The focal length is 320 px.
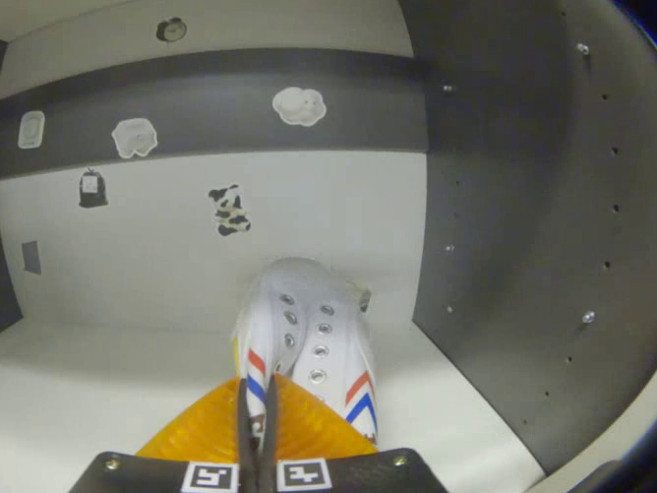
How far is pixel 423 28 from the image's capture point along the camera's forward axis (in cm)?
23.9

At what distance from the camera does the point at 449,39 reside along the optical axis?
0.210 m

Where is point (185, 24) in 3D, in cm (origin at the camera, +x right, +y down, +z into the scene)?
(-12.6, -25.8, 22.0)

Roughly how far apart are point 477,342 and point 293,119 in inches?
10.90

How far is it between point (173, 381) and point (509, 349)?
273 mm

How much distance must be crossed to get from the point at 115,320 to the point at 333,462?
332 mm

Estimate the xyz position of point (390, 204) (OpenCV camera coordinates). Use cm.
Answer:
(6.4, -4.7, 31.3)

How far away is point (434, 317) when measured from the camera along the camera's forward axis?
314 mm

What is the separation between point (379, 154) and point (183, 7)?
0.273m

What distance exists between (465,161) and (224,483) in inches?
11.01

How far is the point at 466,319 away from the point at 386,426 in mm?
124

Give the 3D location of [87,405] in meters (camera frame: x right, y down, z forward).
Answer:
(-0.180, 0.149, 0.165)

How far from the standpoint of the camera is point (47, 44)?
7.02 inches

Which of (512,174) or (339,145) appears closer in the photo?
(512,174)

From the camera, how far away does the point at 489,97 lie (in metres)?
0.194

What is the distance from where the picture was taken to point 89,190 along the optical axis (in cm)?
24.6

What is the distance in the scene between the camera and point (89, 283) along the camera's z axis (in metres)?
0.272

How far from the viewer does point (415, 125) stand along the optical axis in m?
0.295

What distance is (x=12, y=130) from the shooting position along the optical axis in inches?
7.76
